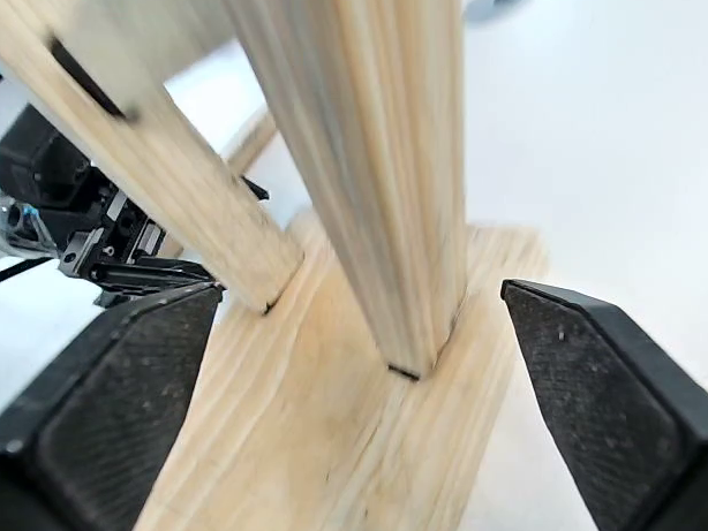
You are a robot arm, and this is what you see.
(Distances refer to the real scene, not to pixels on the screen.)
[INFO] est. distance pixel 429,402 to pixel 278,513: 7.6 centimeters
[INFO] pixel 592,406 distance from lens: 6.4 centimeters
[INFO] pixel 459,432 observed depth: 12.6 centimeters
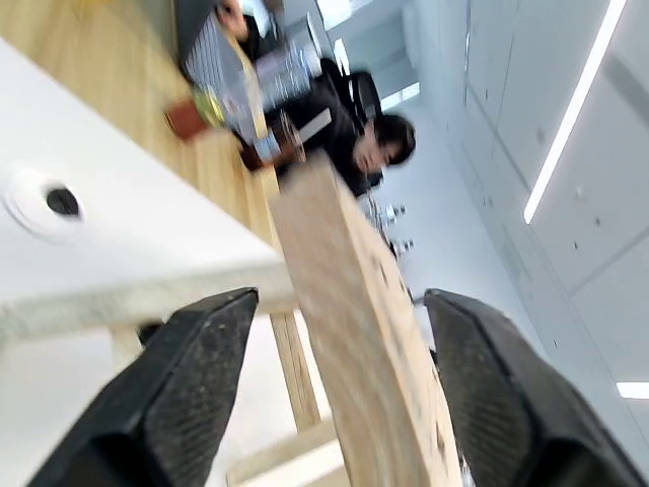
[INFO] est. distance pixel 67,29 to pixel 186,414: 47.4 centimeters
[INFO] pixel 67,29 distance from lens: 32.9 centimeters
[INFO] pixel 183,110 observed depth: 45.4 centimeters
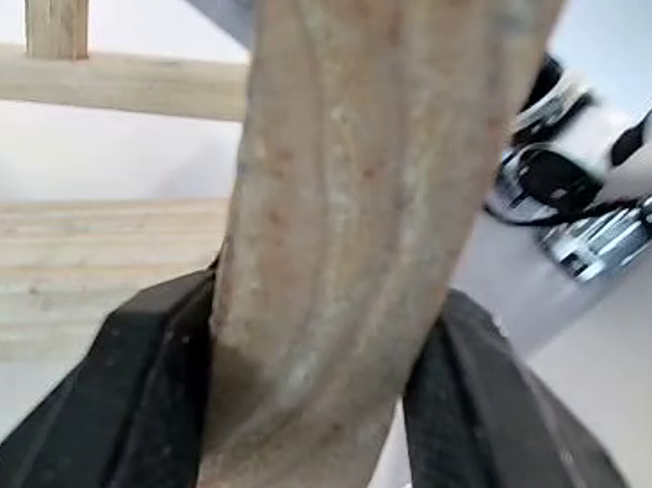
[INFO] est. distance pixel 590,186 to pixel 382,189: 35.2 centimeters
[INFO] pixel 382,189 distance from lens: 6.6 centimeters
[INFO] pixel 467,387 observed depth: 6.3 centimeters
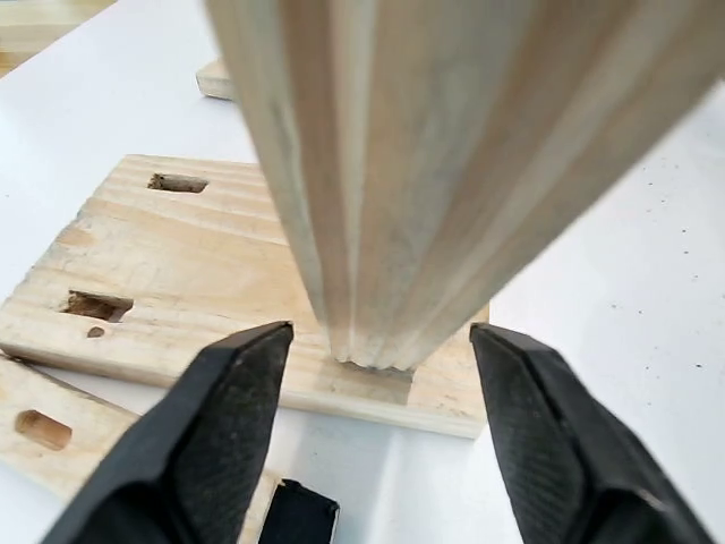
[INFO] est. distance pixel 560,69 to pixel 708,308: 21.7 centimeters
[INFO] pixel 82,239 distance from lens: 17.7 centimeters
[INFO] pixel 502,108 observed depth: 3.7 centimeters
